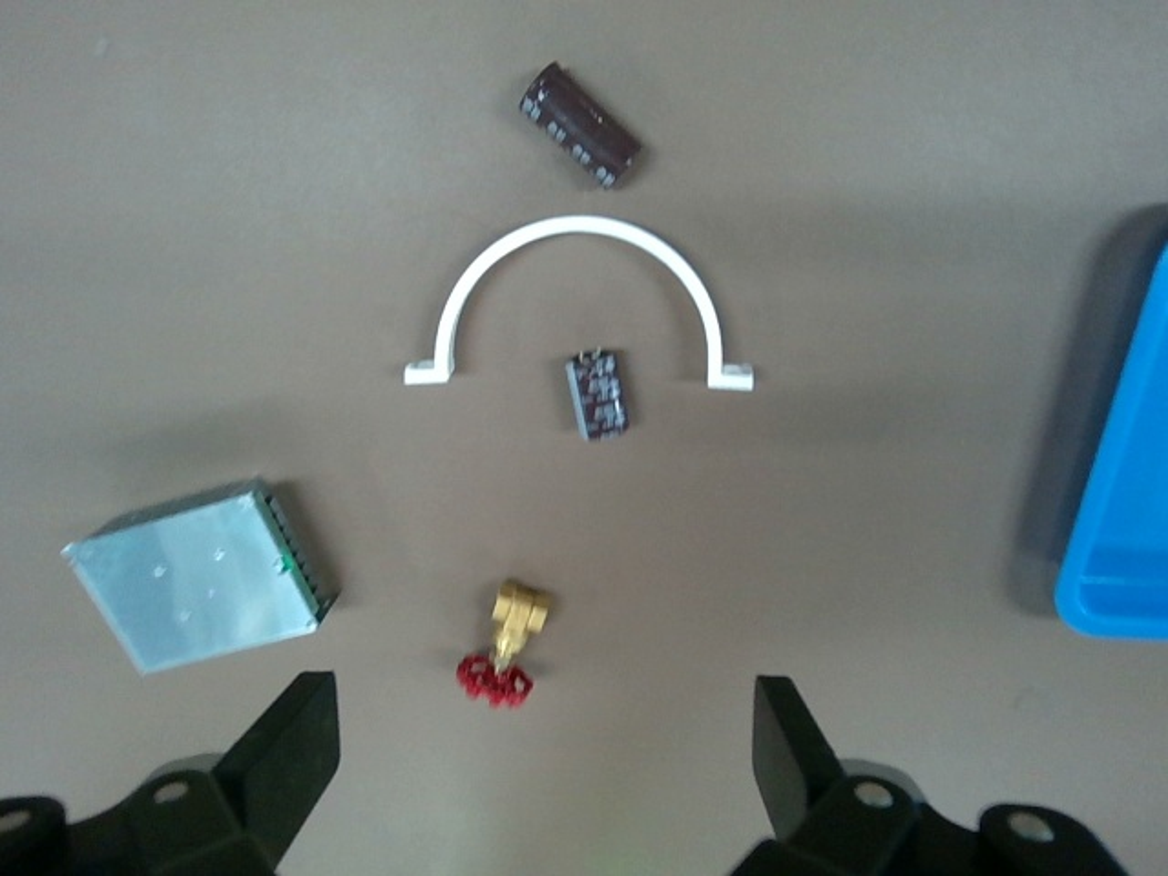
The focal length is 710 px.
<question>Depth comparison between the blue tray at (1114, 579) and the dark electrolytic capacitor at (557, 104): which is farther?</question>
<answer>blue tray</answer>
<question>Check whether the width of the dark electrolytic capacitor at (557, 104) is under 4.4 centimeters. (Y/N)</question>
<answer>Y</answer>
